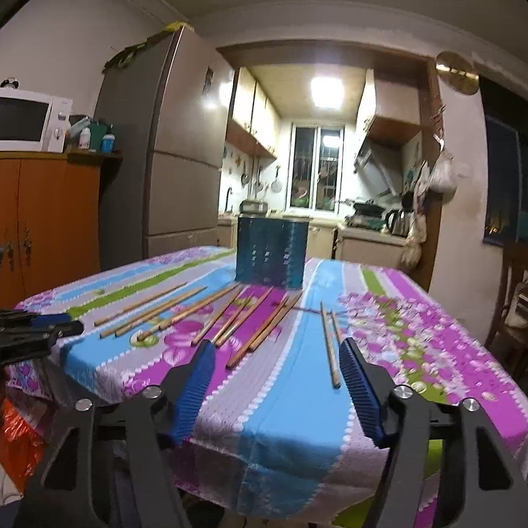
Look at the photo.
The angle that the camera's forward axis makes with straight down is 78 degrees.
